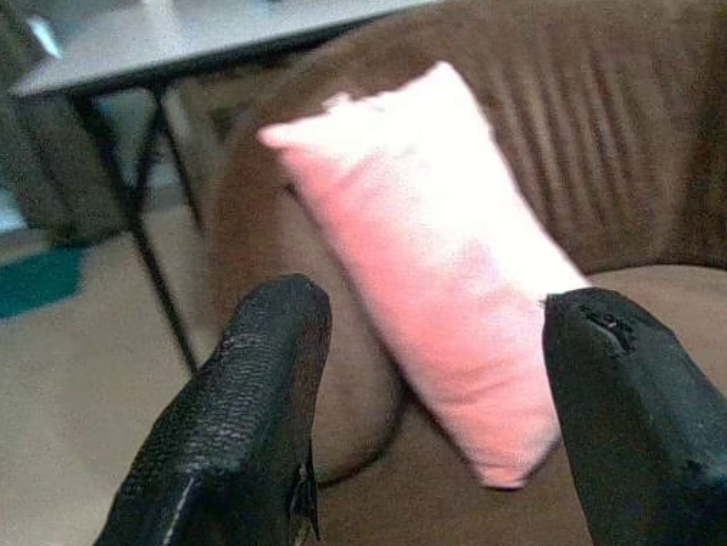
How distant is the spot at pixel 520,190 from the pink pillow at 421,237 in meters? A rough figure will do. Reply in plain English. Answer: Roughly 0.27 m.
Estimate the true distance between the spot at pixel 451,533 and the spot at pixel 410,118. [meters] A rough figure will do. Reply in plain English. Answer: Close to 0.38 m.
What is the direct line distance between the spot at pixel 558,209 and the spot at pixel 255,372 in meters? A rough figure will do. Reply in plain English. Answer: Approximately 0.73 m.
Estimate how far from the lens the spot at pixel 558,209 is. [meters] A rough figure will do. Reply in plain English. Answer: 0.75 m from the camera.
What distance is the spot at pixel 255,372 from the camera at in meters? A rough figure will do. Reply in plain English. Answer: About 0.07 m from the camera.
